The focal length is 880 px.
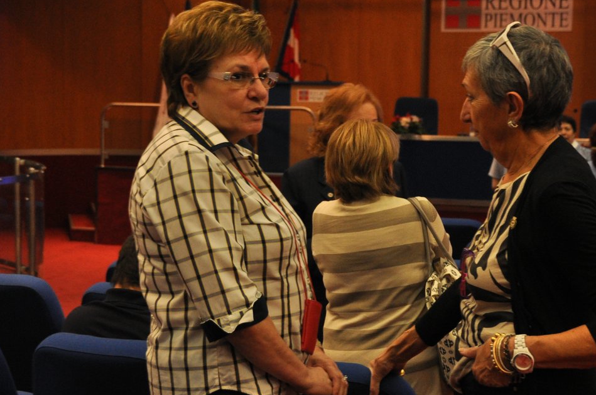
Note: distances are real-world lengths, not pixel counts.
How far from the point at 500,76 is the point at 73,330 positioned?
1.40 m

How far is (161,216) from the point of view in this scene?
59.8 inches

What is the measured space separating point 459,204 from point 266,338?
660cm

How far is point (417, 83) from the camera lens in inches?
434

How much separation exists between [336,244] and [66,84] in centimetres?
929

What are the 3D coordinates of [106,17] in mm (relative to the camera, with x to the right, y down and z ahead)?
(-2426, -2286, 11217)

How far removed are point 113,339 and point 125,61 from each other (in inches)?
374

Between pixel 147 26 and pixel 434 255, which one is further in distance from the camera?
pixel 147 26

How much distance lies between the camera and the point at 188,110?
1.65m

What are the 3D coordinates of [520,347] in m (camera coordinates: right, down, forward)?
(0.41, 0.27, 1.60)

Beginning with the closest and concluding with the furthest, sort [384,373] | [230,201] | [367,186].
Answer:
1. [230,201]
2. [384,373]
3. [367,186]

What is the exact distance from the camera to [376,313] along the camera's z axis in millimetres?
2566

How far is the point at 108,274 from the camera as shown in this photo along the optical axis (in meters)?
3.51

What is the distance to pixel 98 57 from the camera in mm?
11268

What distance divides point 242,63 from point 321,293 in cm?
167

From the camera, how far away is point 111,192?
9.58 metres

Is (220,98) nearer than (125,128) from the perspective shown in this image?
Yes

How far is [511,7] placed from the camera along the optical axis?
34.8ft

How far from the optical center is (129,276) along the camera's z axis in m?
2.42

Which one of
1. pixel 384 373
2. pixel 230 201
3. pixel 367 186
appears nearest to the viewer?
pixel 230 201

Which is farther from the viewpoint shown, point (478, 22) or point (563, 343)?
point (478, 22)

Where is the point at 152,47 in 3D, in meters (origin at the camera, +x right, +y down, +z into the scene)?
(-1.83, -1.89, 11.16)

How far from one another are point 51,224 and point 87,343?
919 centimetres
